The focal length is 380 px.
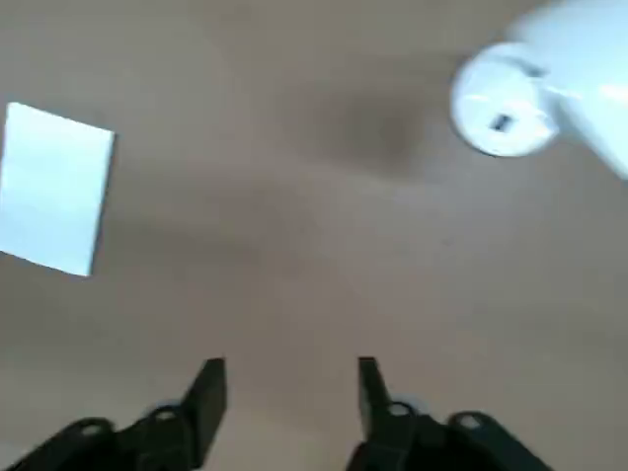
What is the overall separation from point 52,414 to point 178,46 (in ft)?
1.910

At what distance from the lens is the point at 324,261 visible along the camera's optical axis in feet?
1.751

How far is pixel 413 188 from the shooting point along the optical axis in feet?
1.676

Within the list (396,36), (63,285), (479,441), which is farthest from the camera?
(63,285)

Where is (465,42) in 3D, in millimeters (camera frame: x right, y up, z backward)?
(188, 239, -471)

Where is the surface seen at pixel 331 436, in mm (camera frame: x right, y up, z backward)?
(26, -305, -575)

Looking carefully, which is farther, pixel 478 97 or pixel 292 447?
pixel 292 447

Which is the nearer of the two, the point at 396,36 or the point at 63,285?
the point at 396,36

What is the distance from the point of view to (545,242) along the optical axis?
509mm

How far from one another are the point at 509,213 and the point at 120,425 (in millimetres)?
648

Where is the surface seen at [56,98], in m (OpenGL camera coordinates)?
(-0.352, 0.188, -0.520)

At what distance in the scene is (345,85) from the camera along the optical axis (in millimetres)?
494

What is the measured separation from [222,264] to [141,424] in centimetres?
45.1

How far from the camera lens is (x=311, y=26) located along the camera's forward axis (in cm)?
48.3

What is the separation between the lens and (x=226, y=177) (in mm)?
527

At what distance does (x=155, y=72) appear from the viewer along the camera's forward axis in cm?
50.8

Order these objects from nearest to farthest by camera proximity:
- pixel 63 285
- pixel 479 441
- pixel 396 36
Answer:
1. pixel 479 441
2. pixel 396 36
3. pixel 63 285

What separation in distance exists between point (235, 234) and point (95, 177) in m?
0.213

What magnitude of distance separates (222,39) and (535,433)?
2.317 ft

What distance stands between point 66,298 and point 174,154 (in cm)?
27.2

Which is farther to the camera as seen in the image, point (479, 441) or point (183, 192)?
point (183, 192)

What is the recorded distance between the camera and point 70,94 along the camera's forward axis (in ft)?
1.705

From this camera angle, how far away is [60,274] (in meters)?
0.558
